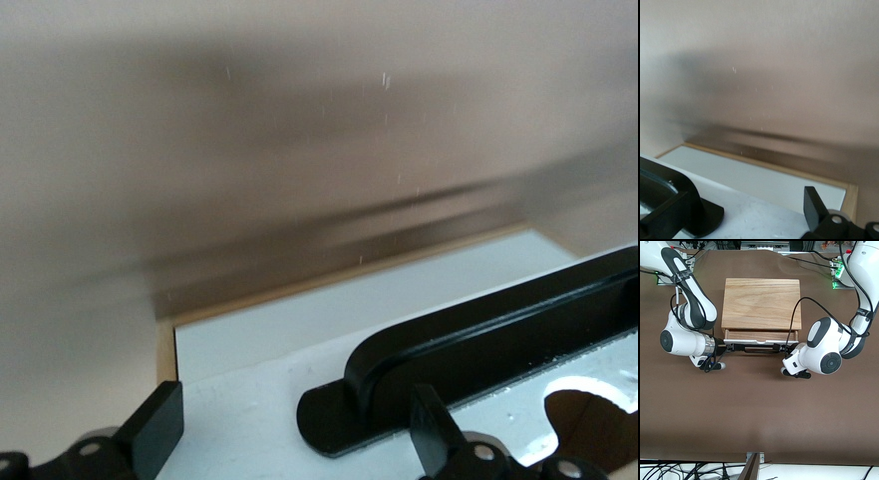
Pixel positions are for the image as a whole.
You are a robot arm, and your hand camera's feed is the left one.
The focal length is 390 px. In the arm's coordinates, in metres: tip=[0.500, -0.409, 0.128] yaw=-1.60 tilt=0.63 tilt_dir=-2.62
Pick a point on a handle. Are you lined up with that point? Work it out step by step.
Handle: pixel (477, 344)
Spot straight below the gripper: (236, 230)
Offset right in the picture ~ 0.085 m
Offset up in the picture ~ 0.001 m
Picture right, in the arm's axes = (cos(yaw), sin(yaw)) = (cos(-1.60), sin(-1.60)) = (-0.029, -1.000)
Picture up, in the arm's axes = (-sin(yaw), cos(yaw)) = (1.000, -0.029)
Move = offset right * picture right + offset up * picture up = 0.085 * (-0.029, -1.000) + 0.001 * (1.000, -0.029) = (-0.001, -0.085) m
New position = tip + move = (0.500, -0.409) + (-0.001, -0.085) = (0.499, -0.494) m
Length of the move = sqrt((-0.001)**2 + (-0.085)**2) = 0.085 m
Lined up (within 0.02 m)? 0.085 >= 0.02, so no
